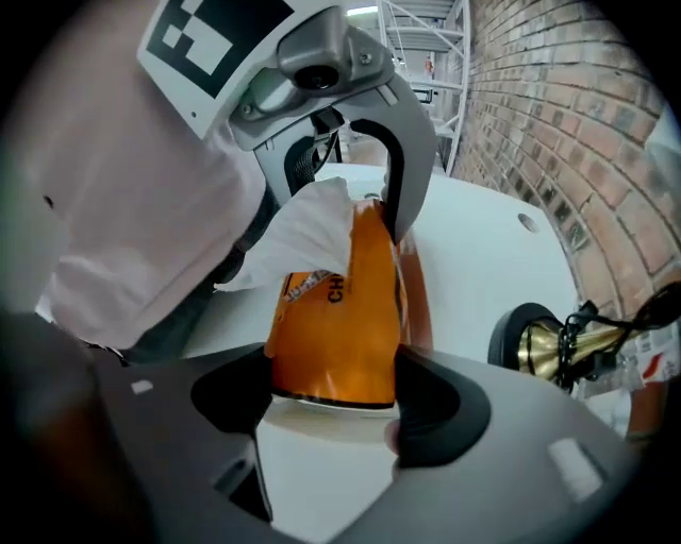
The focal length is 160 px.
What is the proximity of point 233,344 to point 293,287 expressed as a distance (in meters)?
0.177

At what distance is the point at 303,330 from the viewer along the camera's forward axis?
81 millimetres

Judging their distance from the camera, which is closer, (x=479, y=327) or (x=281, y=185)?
(x=281, y=185)

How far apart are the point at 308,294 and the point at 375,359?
5.1 cm

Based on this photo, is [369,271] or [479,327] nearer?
[369,271]

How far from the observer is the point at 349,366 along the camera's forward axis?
0.086 meters

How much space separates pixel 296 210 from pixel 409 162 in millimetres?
72

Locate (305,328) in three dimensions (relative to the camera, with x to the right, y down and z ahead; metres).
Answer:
(-0.019, 0.031, 0.082)

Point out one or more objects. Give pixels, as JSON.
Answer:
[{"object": "orange container", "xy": [341, 320]}]

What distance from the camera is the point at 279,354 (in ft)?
0.240

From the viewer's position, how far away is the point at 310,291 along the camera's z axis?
0.290 ft

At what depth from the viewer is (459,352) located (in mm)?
149

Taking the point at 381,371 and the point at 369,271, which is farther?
the point at 369,271

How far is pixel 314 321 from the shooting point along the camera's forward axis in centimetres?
8.4

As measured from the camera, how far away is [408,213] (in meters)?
0.100

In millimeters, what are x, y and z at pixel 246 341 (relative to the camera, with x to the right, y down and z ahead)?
(-127, 95, 186)

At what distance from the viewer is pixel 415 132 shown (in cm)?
6.5

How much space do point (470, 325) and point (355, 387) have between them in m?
0.178
